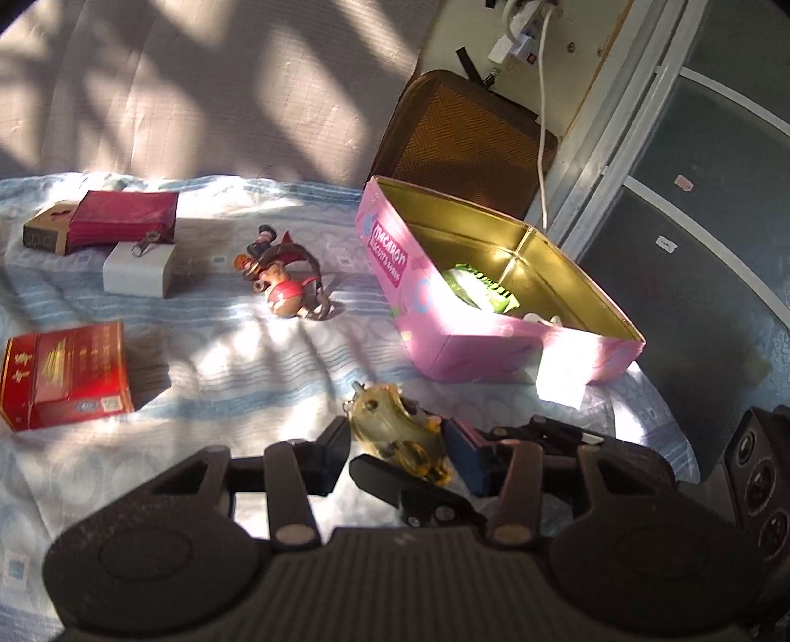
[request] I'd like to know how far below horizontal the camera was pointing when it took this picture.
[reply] 32 deg.
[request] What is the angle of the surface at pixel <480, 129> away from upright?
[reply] 1 deg.
